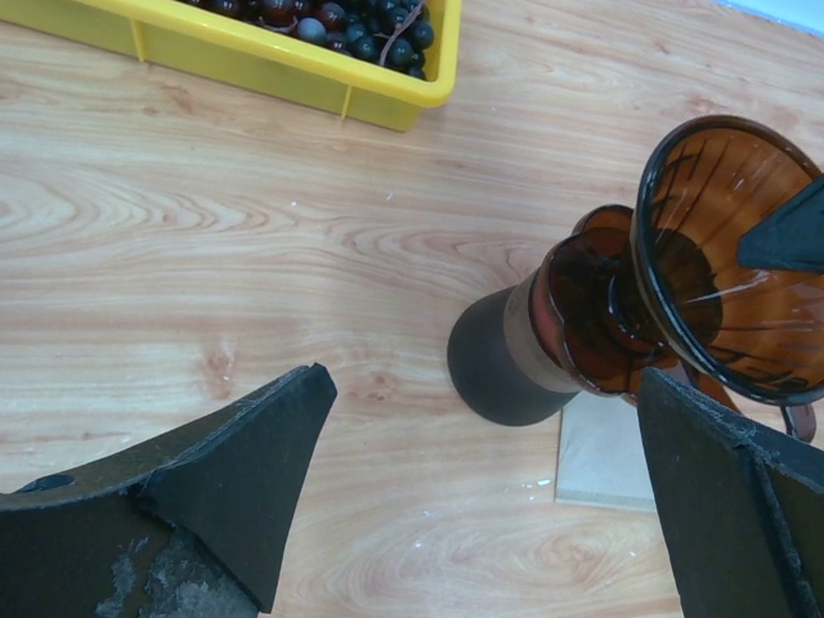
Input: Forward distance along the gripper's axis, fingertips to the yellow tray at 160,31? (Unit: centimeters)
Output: 25.0 centimeters along the approach axis.
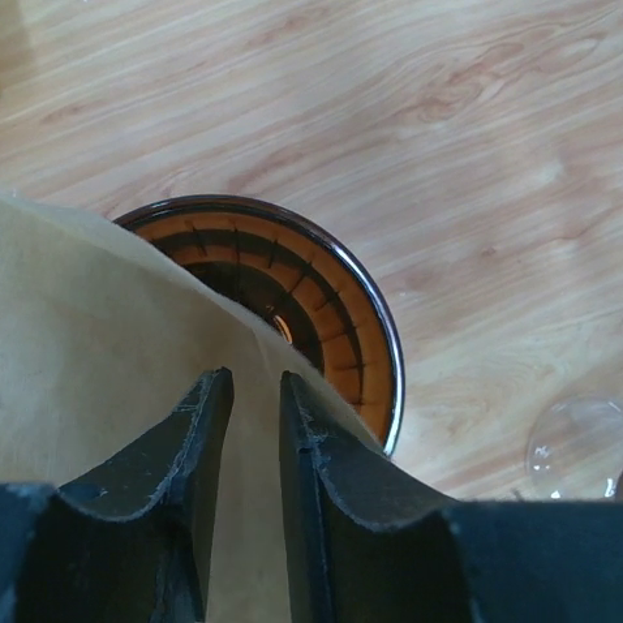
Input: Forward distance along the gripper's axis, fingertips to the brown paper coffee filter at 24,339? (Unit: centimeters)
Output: 0.8 centimeters along the approach axis.
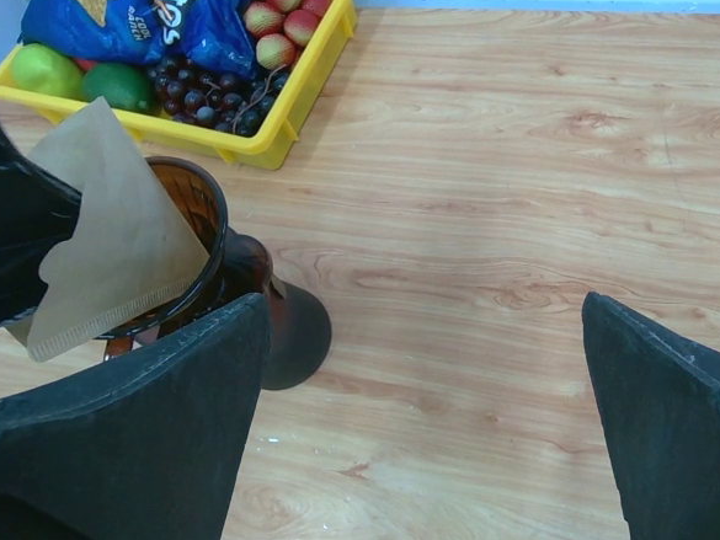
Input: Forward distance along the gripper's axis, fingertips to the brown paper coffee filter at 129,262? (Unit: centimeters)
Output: 6.9 centimeters along the approach axis.
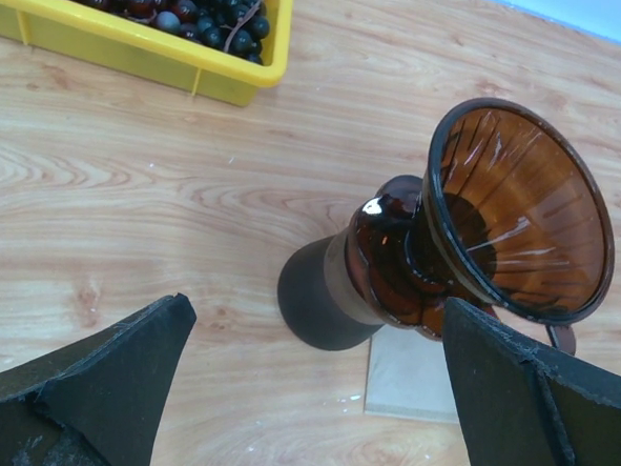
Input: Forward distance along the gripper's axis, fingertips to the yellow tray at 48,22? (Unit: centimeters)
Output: 24.5 centimeters along the approach axis.
